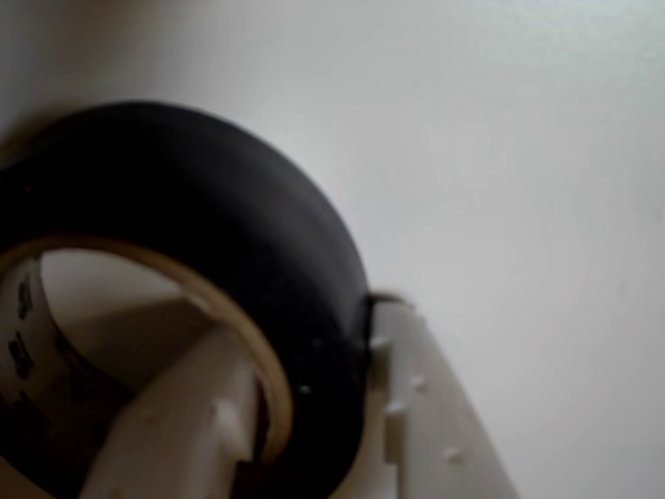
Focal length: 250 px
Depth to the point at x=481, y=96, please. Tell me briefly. 85 mm.
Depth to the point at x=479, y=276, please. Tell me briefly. 107 mm.
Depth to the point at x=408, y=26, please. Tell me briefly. 78 mm.
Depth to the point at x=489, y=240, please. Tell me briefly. 102 mm.
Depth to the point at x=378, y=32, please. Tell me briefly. 79 mm.
